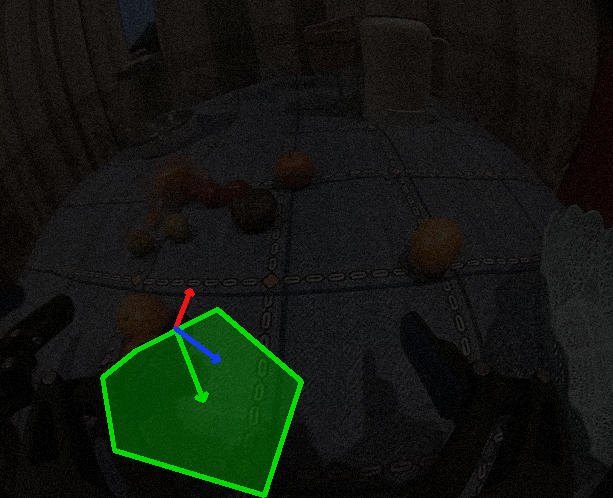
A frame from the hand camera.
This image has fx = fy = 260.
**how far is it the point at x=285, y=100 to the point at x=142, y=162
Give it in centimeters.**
31.1

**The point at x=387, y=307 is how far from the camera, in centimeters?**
16.2

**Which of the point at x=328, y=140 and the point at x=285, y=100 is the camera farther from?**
point at x=285, y=100

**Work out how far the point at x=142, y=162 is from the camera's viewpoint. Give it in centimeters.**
39.1

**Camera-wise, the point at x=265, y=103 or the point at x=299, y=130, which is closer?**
point at x=299, y=130

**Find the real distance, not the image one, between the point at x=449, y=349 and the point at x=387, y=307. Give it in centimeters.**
8.6

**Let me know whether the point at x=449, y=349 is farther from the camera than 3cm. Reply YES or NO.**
YES.

